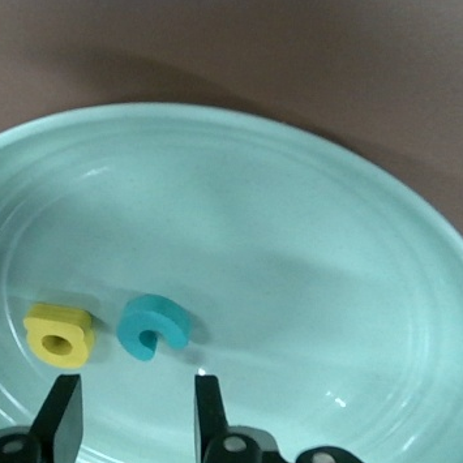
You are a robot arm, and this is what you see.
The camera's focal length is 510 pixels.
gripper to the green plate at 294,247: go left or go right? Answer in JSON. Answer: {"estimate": "right"}
